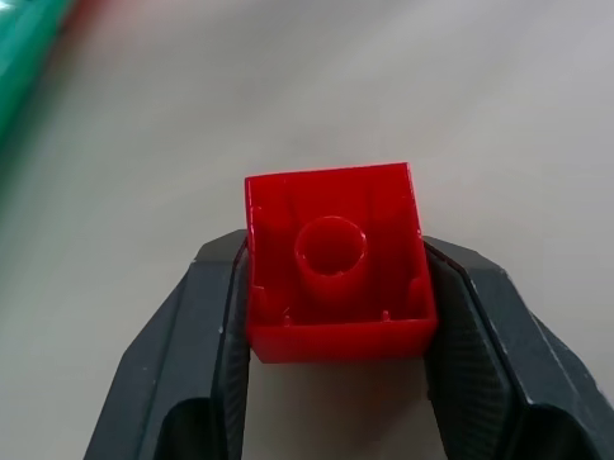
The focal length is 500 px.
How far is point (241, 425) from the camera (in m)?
0.076
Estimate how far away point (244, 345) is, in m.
0.078
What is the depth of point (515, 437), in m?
0.061
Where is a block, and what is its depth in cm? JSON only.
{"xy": [338, 262], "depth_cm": 9.2}
